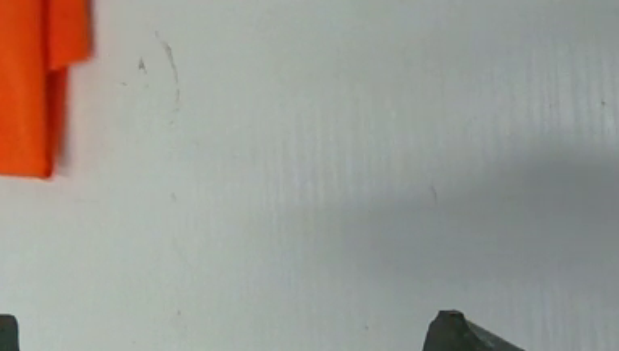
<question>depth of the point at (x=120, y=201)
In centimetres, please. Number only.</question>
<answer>31.6</answer>
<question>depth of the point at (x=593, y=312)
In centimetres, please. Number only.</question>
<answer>23.1</answer>
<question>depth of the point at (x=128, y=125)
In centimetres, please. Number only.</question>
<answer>31.1</answer>
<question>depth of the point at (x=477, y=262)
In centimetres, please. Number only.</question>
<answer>24.6</answer>
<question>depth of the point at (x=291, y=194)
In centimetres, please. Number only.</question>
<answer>27.6</answer>
